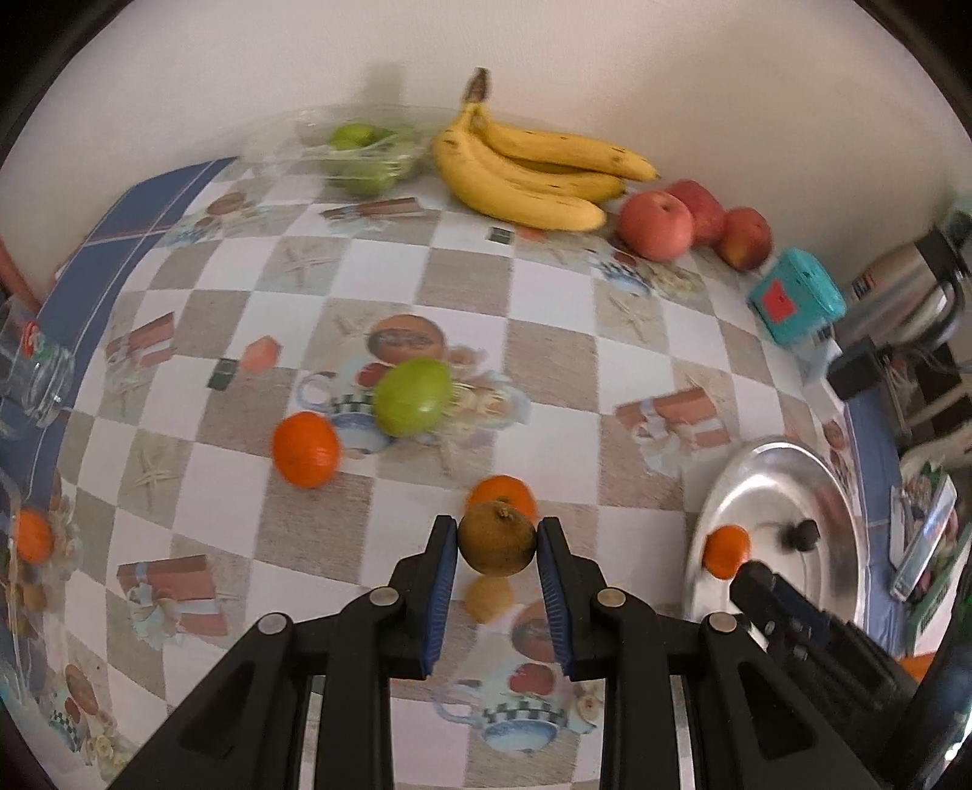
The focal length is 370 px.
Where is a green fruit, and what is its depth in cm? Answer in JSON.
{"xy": [413, 393], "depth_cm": 19.2}
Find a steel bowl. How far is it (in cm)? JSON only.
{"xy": [774, 484], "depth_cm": 24.1}
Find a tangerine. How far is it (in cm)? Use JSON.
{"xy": [305, 448], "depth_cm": 17.2}
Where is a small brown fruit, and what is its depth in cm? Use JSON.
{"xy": [497, 541], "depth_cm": 11.2}
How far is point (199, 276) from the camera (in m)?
0.230
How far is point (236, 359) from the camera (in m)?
0.216
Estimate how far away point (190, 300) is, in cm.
22.3
